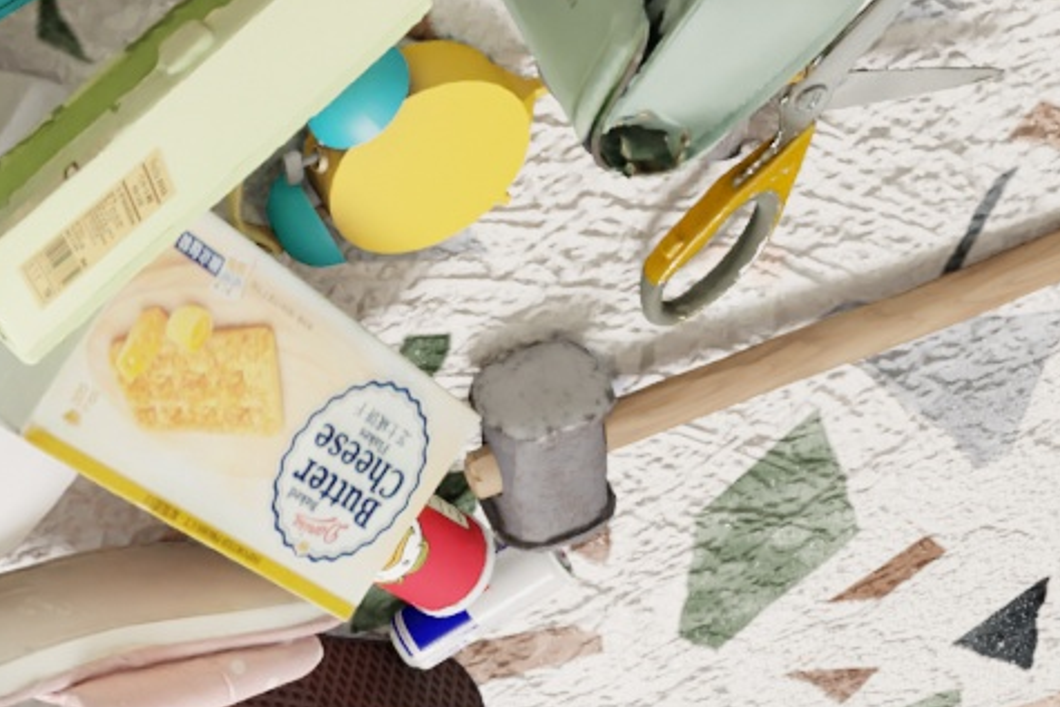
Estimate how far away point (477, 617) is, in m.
1.01
